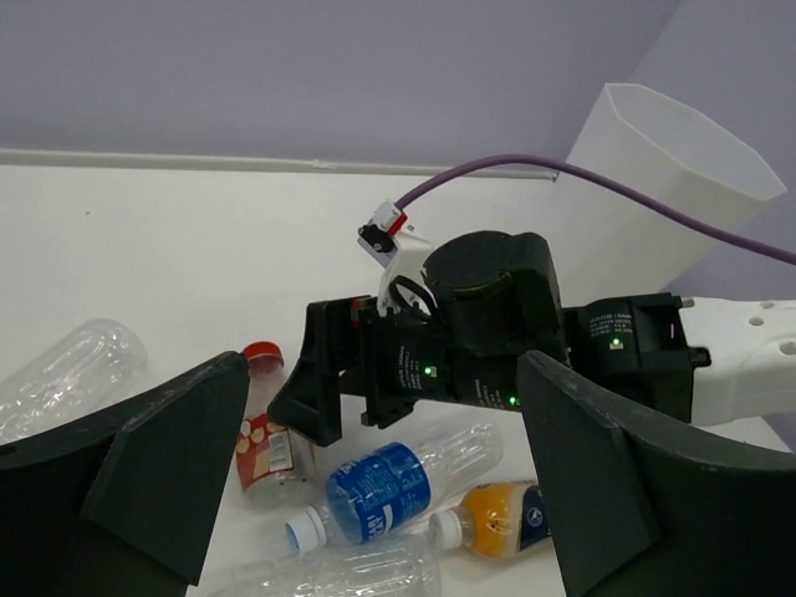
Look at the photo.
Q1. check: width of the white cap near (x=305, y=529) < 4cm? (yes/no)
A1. Yes

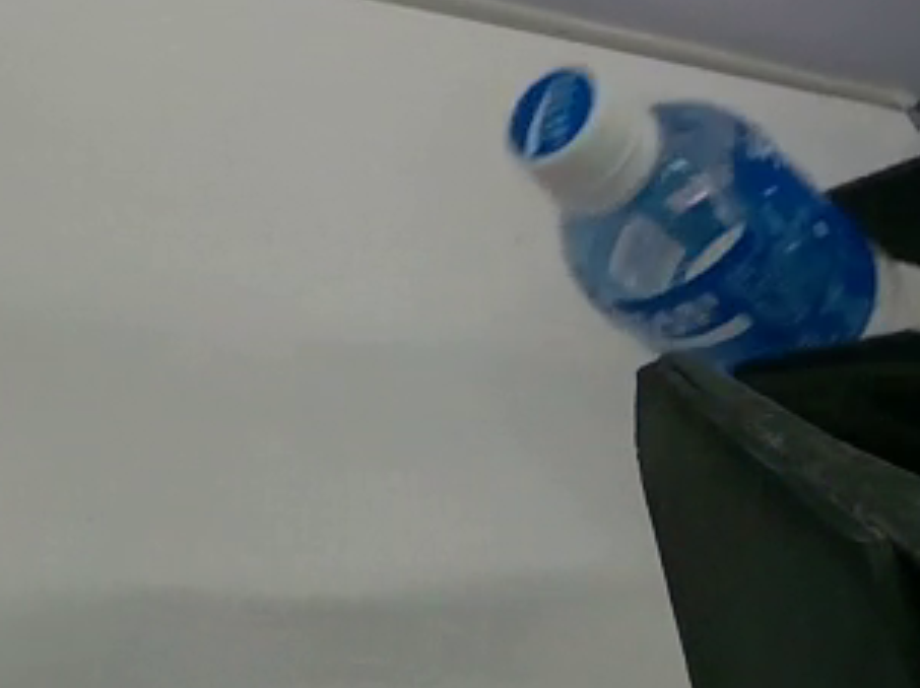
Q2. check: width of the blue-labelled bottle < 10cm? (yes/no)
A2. Yes

